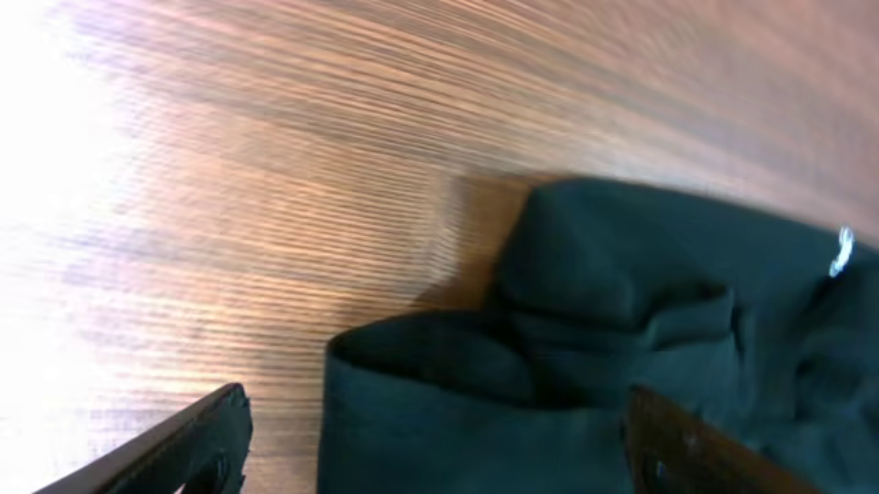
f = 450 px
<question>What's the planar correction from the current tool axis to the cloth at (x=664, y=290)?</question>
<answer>The in-plane displacement from the gripper axis to the cloth at (x=664, y=290) amounts to 10.2 cm right and 3.4 cm down.</answer>
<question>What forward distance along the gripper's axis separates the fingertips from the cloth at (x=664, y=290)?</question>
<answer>That'd be 10.2 cm.</answer>
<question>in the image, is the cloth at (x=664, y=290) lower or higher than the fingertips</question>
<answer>In the image, the cloth at (x=664, y=290) appears higher than the fingertips.</answer>
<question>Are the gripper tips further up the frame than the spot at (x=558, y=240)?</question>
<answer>No.</answer>
